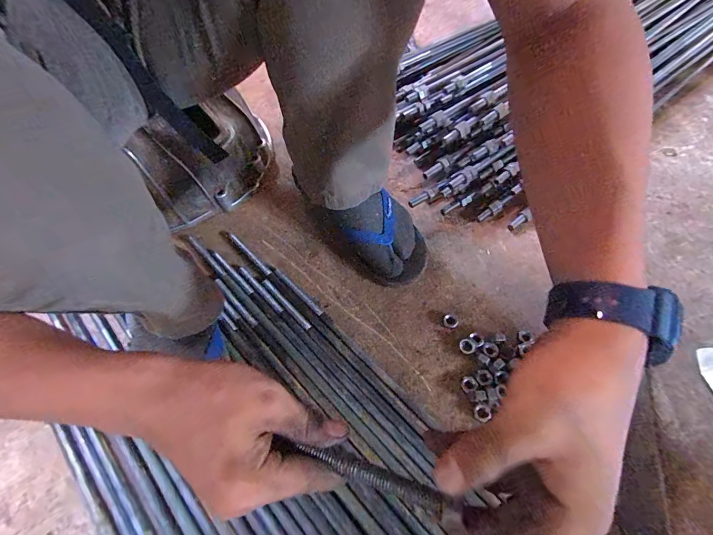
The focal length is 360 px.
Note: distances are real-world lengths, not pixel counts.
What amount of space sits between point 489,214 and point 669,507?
0.391 metres

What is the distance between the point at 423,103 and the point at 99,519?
670 mm

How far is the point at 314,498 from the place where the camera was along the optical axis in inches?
14.51

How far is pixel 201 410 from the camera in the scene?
0.194 metres

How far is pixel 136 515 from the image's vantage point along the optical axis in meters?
0.371

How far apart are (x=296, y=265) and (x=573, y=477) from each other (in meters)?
0.422

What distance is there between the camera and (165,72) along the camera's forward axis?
1.132 feet

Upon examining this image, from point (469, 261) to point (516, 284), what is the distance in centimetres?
6.9

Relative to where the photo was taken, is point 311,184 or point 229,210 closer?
point 311,184

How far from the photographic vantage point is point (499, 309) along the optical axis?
47.9 centimetres

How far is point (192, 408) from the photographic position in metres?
0.195

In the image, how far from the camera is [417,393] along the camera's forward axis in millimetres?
432

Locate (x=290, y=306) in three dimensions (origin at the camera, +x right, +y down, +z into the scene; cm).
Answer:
(-9.0, 5.4, 48.6)

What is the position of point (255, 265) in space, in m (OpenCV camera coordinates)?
(-0.149, -0.003, 0.525)

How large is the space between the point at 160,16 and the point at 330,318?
0.353 meters

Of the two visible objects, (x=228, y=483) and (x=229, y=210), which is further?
(x=229, y=210)

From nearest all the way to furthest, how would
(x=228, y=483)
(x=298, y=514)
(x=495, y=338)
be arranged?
1. (x=228, y=483)
2. (x=298, y=514)
3. (x=495, y=338)

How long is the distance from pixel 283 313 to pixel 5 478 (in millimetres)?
356

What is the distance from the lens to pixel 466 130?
518 millimetres

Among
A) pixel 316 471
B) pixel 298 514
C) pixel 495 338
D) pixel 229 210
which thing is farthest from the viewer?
pixel 229 210

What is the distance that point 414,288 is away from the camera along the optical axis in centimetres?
49.7

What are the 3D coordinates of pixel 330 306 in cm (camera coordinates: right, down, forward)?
(-3.6, 5.3, 49.0)

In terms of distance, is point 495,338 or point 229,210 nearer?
point 495,338
